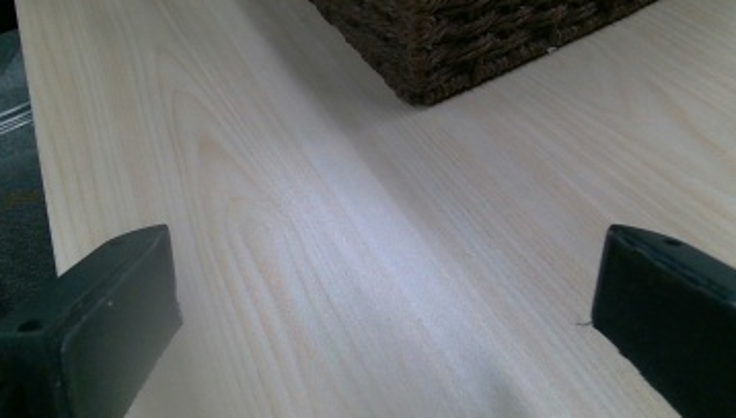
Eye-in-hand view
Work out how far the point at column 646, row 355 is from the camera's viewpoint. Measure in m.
0.085 metres

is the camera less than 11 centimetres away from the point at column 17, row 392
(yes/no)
yes

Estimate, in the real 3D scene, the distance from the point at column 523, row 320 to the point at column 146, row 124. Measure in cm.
18.6 centimetres

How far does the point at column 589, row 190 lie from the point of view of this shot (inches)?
7.0 inches

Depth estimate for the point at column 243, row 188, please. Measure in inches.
7.3 inches

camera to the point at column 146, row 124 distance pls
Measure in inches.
8.3 inches

